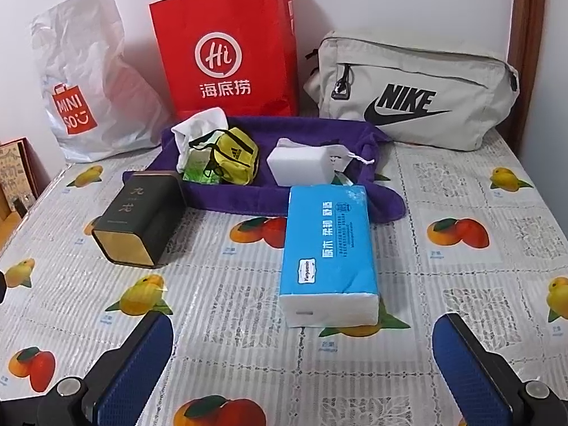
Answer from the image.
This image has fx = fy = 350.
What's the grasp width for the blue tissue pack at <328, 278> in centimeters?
8.4 cm.
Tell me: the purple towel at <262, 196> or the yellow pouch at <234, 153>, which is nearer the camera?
The purple towel.
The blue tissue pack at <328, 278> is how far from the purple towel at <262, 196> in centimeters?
17.7 cm.
